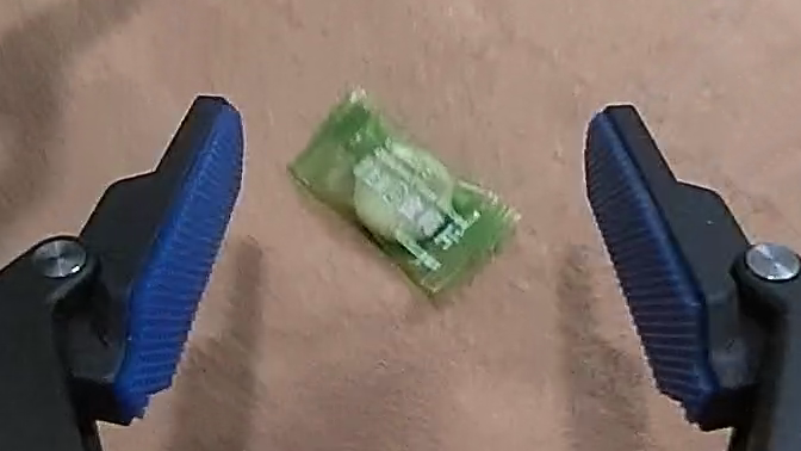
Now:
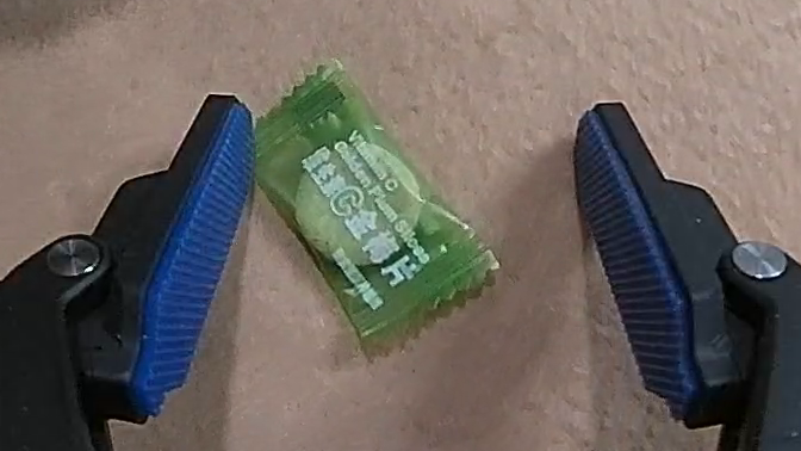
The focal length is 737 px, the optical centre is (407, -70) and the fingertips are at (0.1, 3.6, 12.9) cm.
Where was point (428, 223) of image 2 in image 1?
[460, 199]
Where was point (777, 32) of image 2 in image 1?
[703, 19]
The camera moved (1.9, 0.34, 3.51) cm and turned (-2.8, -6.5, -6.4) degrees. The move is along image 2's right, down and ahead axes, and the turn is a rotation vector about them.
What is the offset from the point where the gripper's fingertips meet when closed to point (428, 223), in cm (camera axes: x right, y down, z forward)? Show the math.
In image 1: (460, 199)
Lens distortion: significant, but it mostly cancels in the depth
Without the rotation = (460, 199) rotated by (2.8, 6.5, 6.4) degrees = (515, 171)
Disparity in x = 515 - 428 = 87 px
Pixels from centre = 515 - 407 = 108 px
Depth = (focal length · move right - pixels from centre · move ahead) / disparity = (737 · 1.9 - 108 · 3.51) / 87 = (1400.3 - 379.08) / 87 = 1021.22 / 87 = 11.7 cm
Right of the camera ≈ 0.4 cm
Down from the camera ≈ 4.9 cm
From the fingertips = (right, down, depth) - fingertips = (0.4, 4.9, 11.7) - (0.1, 3.6, 12.9) = (0.3, 1.3, -1.2) cm
Is that point where the fingertips would close? yes
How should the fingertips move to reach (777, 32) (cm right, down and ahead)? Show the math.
In image 1: (703, 19)
Lens distortion: too large to triangulate
Depth by eye ≈ 13.0 cm
Right of the camera ≈ 7.2 cm
Down from the camera ≈ 2.0 cm
From the fingertips = (right, down, depth) - fingertips = (7.2, 2.0, 13.0) - (0.1, 3.6, 12.9) = (7.1, -1.6, 0.1) cm
Is that point where the fingertips would close? no
